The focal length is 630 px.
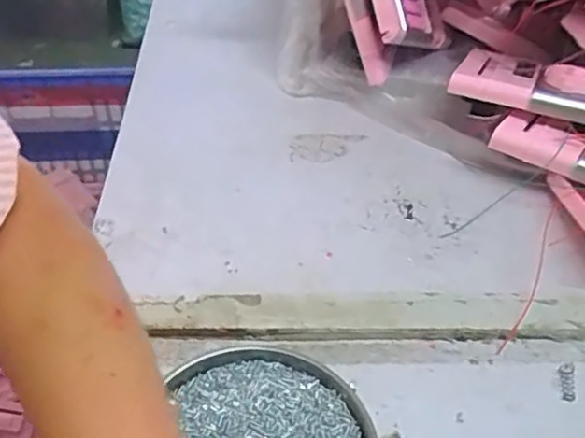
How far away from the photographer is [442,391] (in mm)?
410

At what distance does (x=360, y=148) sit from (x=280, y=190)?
101 mm

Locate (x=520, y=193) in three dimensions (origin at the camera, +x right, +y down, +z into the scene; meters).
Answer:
(0.190, -0.021, 0.547)

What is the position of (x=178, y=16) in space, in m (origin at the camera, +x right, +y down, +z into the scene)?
(-0.147, -0.261, 0.813)

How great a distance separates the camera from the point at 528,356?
43.4 centimetres

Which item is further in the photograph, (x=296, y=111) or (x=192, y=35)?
(x=192, y=35)

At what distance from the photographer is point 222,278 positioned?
46.5cm

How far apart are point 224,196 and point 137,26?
1.833 metres

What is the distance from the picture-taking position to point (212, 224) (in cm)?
50.1

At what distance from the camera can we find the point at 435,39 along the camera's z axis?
0.676 metres

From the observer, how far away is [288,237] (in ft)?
1.635

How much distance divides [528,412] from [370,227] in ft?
0.592

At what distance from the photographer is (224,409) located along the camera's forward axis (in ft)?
1.183

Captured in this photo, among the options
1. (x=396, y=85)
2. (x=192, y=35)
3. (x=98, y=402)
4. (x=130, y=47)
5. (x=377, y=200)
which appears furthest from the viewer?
(x=130, y=47)

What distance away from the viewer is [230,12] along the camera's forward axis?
81.5 cm

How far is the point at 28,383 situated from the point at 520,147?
0.420 m

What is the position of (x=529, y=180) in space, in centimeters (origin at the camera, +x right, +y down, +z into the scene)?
(20.0, -3.2, 55.1)

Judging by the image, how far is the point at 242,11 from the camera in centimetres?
82.1

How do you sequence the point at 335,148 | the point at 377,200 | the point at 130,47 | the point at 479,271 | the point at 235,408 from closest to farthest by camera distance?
the point at 235,408 → the point at 479,271 → the point at 377,200 → the point at 335,148 → the point at 130,47

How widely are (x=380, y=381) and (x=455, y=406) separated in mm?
48

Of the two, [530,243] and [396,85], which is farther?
[396,85]

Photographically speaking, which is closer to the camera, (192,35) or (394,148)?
(394,148)

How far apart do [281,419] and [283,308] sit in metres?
0.095
